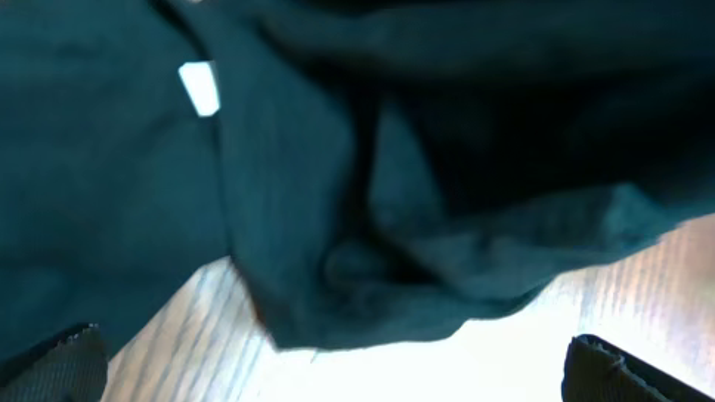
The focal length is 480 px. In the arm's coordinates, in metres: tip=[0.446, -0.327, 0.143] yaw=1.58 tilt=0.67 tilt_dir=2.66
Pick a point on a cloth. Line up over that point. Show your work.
Cloth: at (423, 40)
Spot straight below the gripper: (229, 284)
Offset right in the picture ~ 0.043 m
Offset up in the picture ~ 0.086 m
Picture right, in the arm's axes = (cos(yaw), sin(yaw)) = (cos(1.58), sin(1.58)) = (-0.009, 1.000)
Picture up, in the arm's axes = (-sin(yaw), cos(yaw)) = (-1.000, -0.009)
Move = offset right * picture right + offset up * picture up = 0.043 * (-0.009, 1.000) + 0.086 * (-1.000, -0.009) = (-0.086, 0.042) m
New position = tip + move = (0.446, -0.327) + (-0.086, 0.042) = (0.360, -0.285) m
Distance to move = sqrt((-0.086)**2 + 0.042**2) = 0.096 m
Lined up before the move (within 0.02 m)? 0.096 >= 0.02, so no
